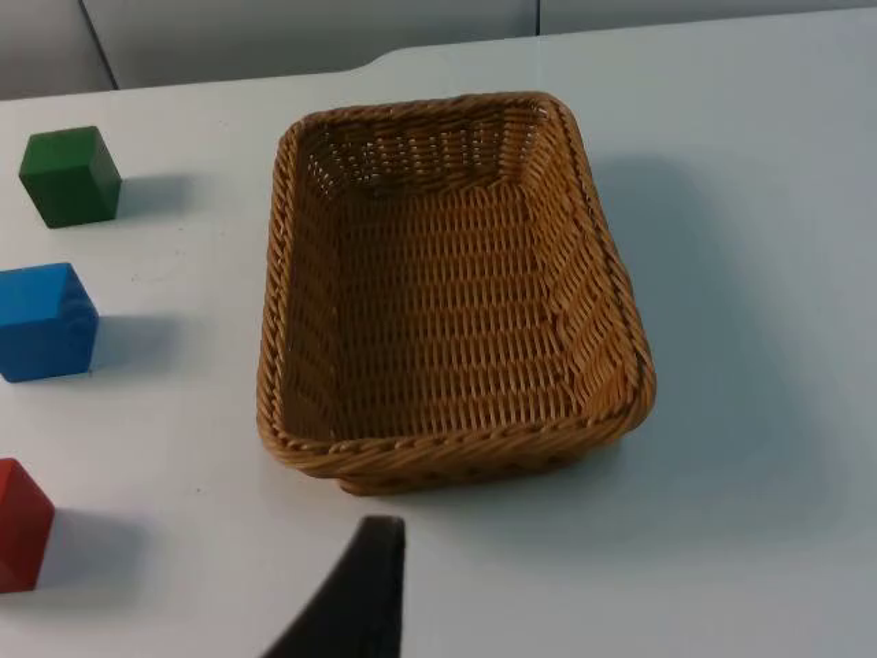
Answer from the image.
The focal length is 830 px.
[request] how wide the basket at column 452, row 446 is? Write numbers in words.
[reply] Twenty centimetres
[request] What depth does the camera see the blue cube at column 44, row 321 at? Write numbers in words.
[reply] Forty-nine centimetres
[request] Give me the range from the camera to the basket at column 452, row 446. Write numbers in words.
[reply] Forty centimetres
